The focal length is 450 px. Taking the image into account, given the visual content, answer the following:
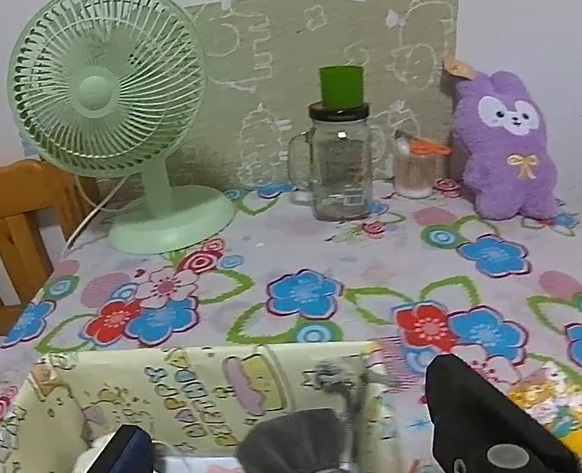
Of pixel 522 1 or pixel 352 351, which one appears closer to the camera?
pixel 352 351

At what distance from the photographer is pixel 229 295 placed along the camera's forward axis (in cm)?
44.4

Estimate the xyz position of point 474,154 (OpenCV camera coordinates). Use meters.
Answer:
(0.241, -0.116, 0.565)

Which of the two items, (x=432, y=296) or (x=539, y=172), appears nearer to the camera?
(x=432, y=296)

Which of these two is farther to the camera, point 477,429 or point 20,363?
point 20,363

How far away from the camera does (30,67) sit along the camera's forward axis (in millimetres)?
389

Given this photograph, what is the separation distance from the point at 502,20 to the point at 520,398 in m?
0.552

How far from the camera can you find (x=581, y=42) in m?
0.566

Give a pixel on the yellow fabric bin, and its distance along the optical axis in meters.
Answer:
(190, 390), 0.233 meters

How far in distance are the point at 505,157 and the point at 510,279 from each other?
18.8 cm

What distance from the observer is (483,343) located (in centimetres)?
34.9

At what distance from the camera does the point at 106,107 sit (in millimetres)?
408

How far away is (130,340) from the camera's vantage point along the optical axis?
0.395 m

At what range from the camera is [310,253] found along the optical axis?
0.503 meters

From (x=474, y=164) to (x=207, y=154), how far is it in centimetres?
38.4

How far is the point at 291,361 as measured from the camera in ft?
0.734

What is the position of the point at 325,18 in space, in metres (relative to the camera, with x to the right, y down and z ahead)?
(0.044, -0.309, 0.582)

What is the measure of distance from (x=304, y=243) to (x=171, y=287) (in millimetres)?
159

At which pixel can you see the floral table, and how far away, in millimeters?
(344, 265), 472 millimeters
